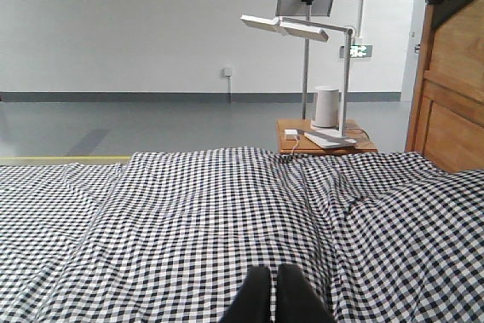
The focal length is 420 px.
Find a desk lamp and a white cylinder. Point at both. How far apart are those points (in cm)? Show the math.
Desk lamp: at (294, 29), depth ≈ 139.4 cm
White cylinder: at (325, 106), depth ≈ 186.7 cm
Offset across the image ≈ 22.6 cm
Depth offset = 186.7 - 139.4 = 47.3 cm
Total distance = √(offset across the image² + depth offset²) = √(22.6² + 47.3²) = 52.4 cm
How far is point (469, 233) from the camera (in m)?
0.744
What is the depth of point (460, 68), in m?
1.205
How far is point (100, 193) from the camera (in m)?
1.273
